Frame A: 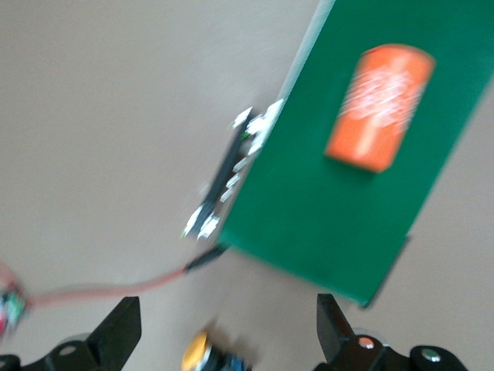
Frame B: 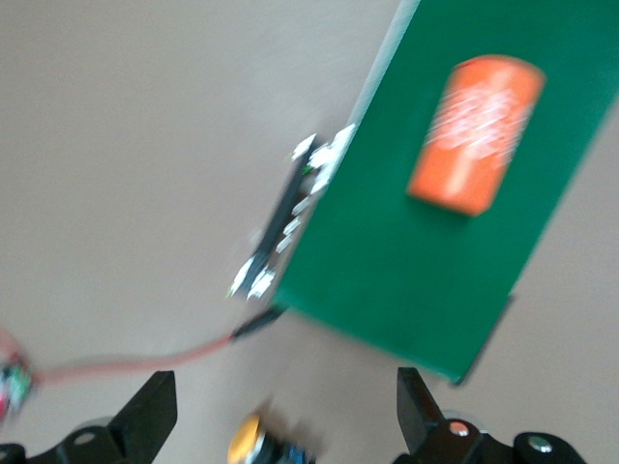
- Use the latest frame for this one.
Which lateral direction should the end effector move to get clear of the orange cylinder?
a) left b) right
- a
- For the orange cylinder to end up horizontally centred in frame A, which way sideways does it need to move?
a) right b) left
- b
